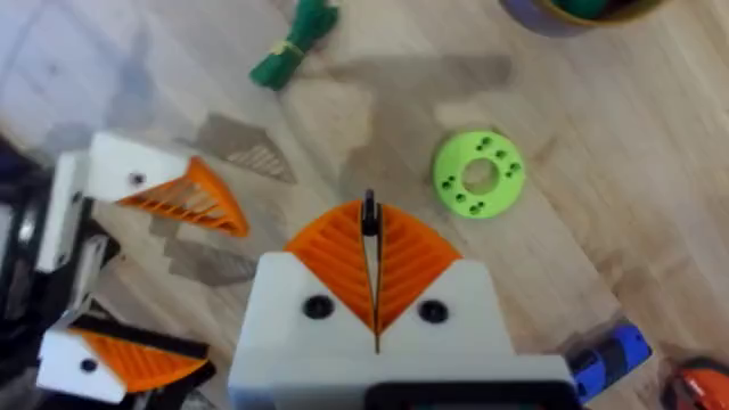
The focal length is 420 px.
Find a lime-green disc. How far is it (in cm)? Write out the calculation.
Position in the image: (472, 146)
Endpoints: (433, 174), (524, 174)
Apparent size = 524 − 433 = 91 px
Actual size ≈ 9.0 cm
Distance from the camera = focal length × actual size ÷ apparent size = 420 × 9.0 ÷ 91 = 41.5 cm
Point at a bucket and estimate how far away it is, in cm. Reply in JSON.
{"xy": [563, 22], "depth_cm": 31.0}
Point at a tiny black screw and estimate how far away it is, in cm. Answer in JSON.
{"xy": [317, 305], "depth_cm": 14.0}
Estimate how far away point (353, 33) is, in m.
0.389
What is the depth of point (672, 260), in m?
0.463
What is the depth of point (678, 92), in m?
0.412
